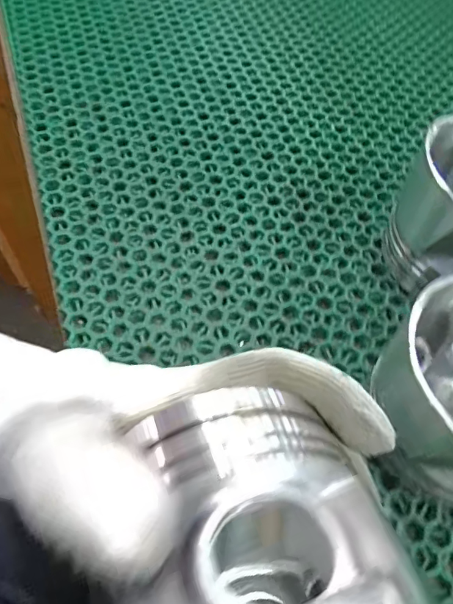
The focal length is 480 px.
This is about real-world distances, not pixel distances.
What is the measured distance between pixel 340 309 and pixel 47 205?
0.641ft

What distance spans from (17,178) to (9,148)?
0.08 metres

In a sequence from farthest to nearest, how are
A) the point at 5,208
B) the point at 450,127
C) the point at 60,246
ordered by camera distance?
the point at 5,208 > the point at 60,246 > the point at 450,127

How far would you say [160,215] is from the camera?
1.030 feet

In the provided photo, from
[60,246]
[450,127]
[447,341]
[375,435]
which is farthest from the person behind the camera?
[60,246]

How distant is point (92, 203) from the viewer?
31.5 cm

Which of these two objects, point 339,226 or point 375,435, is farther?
point 339,226

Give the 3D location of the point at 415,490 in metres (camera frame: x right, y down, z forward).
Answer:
(0.090, 0.090, 0.222)

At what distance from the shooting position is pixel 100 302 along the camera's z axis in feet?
0.91

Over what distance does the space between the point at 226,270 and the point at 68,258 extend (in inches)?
3.72

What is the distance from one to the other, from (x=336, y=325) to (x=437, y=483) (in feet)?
0.33

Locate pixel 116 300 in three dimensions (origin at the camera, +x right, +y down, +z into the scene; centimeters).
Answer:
(-6.2, 0.0, 27.8)

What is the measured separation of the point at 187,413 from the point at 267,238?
18.5 centimetres

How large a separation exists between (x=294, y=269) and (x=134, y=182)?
0.12 meters

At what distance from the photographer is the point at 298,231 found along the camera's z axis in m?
0.31

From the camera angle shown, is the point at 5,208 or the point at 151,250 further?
the point at 5,208

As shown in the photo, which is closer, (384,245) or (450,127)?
(450,127)

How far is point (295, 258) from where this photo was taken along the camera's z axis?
295mm

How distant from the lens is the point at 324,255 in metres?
0.30

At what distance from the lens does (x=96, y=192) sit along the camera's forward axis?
1.053ft

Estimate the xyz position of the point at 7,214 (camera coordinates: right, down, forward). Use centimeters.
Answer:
(-40.8, -16.4, 92.7)

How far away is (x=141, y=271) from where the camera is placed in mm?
290

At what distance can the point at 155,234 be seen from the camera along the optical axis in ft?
1.00
